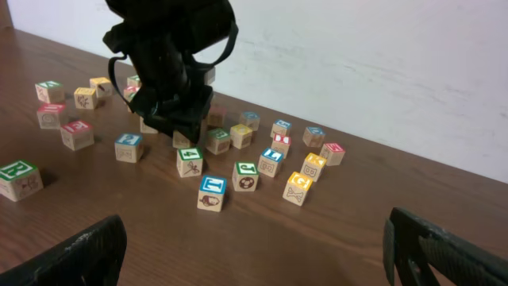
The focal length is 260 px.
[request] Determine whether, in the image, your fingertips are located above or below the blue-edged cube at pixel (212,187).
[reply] below
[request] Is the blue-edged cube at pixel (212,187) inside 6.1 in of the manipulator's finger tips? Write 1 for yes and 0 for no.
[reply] 0
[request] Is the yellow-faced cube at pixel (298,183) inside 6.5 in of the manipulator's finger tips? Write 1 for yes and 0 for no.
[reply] 0
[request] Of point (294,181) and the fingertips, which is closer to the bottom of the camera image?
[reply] the fingertips
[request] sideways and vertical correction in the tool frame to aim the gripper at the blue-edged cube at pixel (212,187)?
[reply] 1.9 in to the left and 4.4 in down
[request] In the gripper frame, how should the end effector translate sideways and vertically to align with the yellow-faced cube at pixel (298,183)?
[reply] 2.5 in to the right and 5.1 in down
